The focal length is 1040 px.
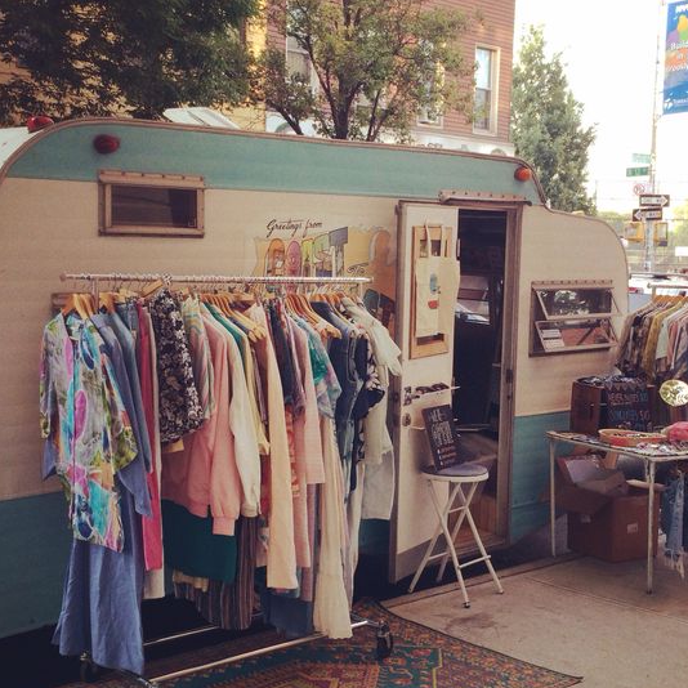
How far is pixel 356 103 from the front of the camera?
51.7 ft

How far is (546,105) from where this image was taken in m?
36.0

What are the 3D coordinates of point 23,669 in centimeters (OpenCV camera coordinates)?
(-153, 156, 494)

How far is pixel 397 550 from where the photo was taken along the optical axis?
6.11 m

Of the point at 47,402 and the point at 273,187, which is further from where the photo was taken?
the point at 273,187

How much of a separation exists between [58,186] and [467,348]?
4.40 m

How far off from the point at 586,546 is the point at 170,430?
145 inches

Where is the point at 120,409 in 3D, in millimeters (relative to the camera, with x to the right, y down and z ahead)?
(-891, 259, 4145)

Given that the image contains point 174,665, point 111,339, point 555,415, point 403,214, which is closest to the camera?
point 111,339

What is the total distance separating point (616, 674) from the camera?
5089 mm

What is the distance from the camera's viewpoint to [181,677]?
457 centimetres

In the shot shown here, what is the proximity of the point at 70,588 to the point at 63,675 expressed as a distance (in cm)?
79

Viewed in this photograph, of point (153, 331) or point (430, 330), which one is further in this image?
point (430, 330)

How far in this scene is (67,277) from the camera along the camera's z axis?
4.48 meters

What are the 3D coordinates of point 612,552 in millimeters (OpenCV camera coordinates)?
(1766, 1368, 6865)

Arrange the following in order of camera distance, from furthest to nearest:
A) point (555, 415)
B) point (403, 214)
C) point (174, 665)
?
1. point (555, 415)
2. point (403, 214)
3. point (174, 665)

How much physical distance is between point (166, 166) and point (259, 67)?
9.33m

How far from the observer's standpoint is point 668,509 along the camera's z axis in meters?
6.37

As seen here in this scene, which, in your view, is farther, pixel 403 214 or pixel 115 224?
pixel 403 214

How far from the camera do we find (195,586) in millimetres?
4850

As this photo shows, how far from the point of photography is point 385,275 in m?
6.05

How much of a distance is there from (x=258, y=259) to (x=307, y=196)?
1.61 ft

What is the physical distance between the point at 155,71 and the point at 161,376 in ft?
19.1
